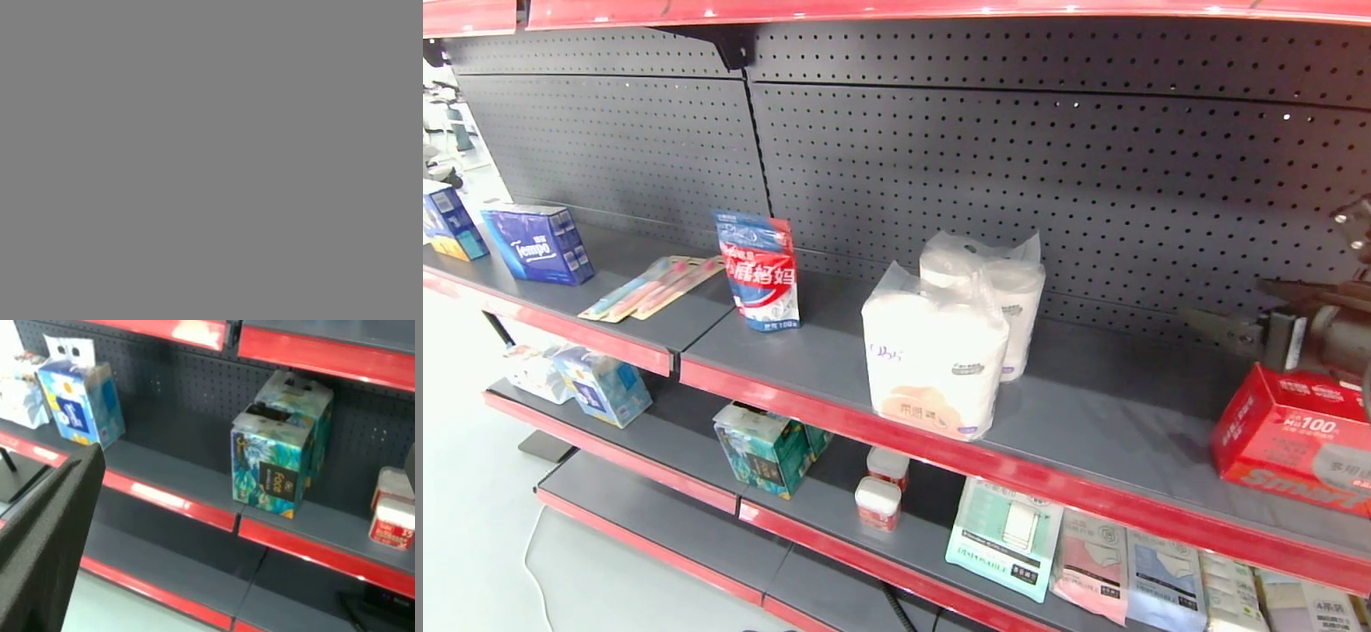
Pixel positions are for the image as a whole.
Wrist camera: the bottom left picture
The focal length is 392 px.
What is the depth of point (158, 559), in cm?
115.5
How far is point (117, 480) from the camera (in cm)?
88.9
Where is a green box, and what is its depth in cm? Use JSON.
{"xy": [279, 448], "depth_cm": 67.6}
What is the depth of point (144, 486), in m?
0.865
